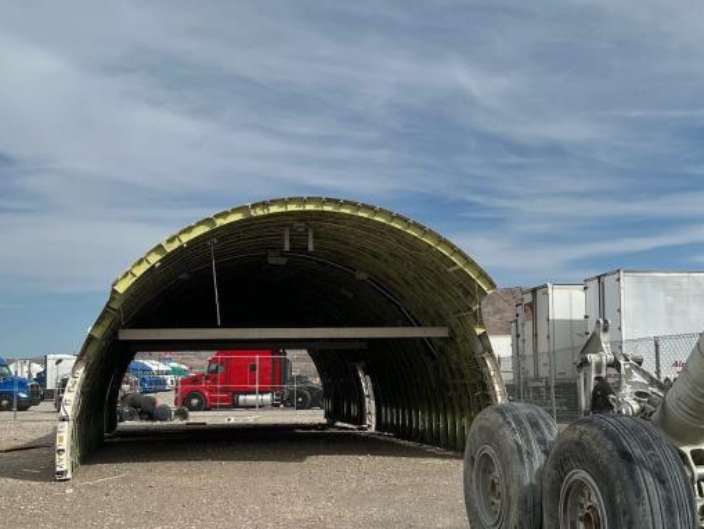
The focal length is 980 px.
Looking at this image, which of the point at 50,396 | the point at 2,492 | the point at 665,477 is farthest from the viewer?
the point at 50,396

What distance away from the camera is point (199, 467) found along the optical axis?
1739cm

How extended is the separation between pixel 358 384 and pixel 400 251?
13.5m

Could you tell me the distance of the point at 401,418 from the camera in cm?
2496

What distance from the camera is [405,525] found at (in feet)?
35.5

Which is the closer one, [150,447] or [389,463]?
[389,463]

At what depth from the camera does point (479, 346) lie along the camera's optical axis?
57.1 feet

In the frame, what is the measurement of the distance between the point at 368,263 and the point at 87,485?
765 cm

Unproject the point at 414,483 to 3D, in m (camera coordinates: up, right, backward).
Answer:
(-3.33, 0.95, -14.82)

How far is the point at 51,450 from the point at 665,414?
17342mm

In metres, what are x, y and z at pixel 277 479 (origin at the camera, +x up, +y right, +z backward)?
(-3.41, -1.18, -15.49)

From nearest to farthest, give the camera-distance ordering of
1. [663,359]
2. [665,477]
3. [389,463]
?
[665,477] → [389,463] → [663,359]

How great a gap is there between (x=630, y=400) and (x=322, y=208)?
8617 mm

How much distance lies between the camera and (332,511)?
1199 centimetres

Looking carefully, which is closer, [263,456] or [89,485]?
[89,485]

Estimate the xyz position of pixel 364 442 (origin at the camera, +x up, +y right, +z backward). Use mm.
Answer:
(-4208, 300, -23119)

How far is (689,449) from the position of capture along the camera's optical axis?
6.74 meters

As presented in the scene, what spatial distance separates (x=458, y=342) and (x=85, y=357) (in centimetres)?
692

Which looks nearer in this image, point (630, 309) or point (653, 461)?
point (653, 461)

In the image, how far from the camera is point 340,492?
13.9m

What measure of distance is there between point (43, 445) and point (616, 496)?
19.2 meters

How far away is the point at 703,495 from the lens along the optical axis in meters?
6.65

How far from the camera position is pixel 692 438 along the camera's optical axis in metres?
6.69
